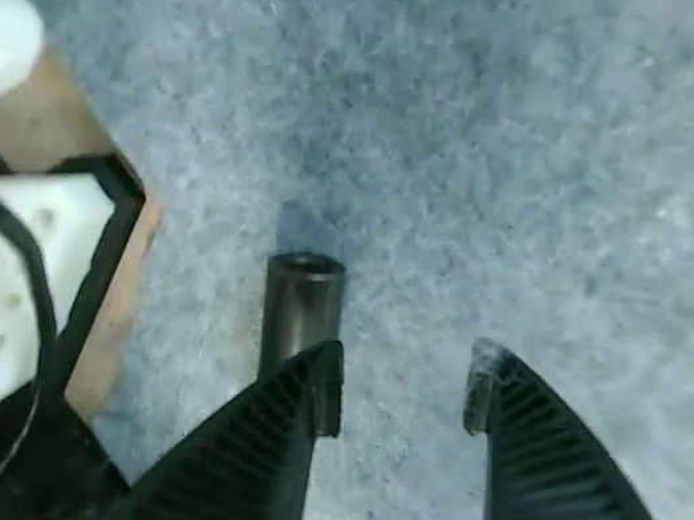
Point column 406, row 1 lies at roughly 13 cm from the camera.
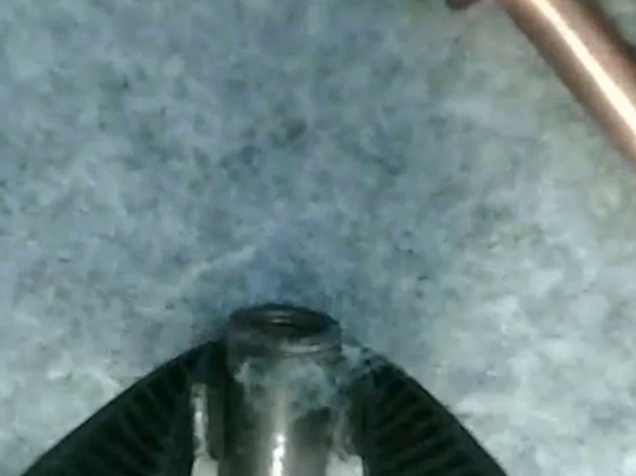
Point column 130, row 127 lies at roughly 11 cm from the camera.
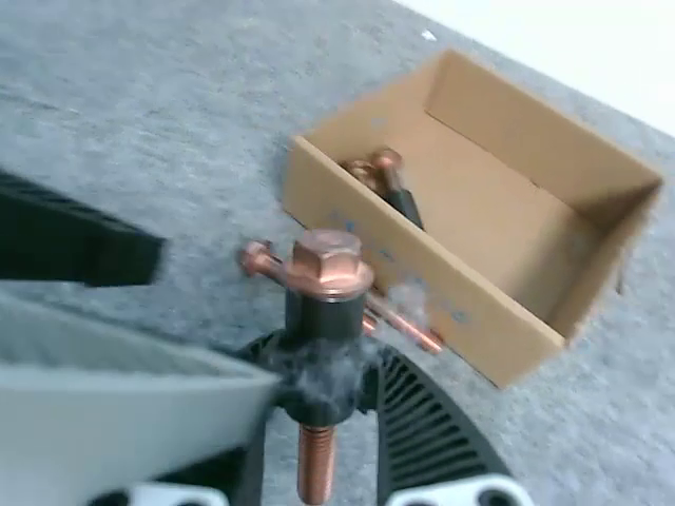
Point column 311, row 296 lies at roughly 10 cm from the camera.
